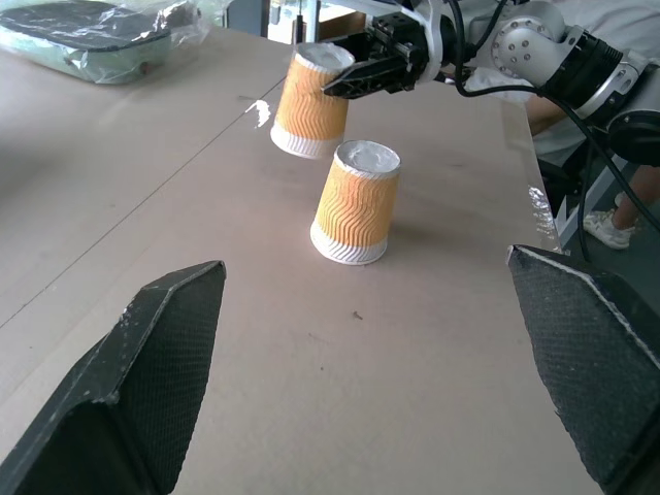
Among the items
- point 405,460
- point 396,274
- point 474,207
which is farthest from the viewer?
point 474,207

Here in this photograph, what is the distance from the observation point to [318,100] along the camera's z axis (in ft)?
1.093

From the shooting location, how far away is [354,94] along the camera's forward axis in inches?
13.02

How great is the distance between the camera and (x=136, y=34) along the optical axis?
0.536 meters

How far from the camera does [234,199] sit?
0.388m

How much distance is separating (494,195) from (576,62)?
0.159 metres

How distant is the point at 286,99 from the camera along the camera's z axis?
0.346 m

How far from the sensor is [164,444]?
69 mm

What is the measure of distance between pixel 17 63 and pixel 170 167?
322 millimetres

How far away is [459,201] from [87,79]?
19.21 inches

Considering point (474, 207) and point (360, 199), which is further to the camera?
point (474, 207)

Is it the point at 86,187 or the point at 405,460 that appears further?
the point at 86,187

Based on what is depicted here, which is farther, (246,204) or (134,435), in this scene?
(246,204)

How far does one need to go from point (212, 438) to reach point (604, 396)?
209 millimetres

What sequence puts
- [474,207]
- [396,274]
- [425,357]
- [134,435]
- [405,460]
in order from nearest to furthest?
[134,435]
[405,460]
[425,357]
[396,274]
[474,207]

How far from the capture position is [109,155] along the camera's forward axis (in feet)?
1.357

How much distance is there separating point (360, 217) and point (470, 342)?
0.126 meters

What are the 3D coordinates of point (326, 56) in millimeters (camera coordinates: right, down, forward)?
(-2, -157, 328)

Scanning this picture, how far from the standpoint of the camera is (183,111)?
1.646ft

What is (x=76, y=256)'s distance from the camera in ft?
1.012

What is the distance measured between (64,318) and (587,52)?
0.448 metres

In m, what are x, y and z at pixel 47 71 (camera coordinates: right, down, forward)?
(-0.368, -0.235, 0.528)

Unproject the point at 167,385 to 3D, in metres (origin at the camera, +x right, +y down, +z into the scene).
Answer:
(-0.028, 0.023, 0.070)
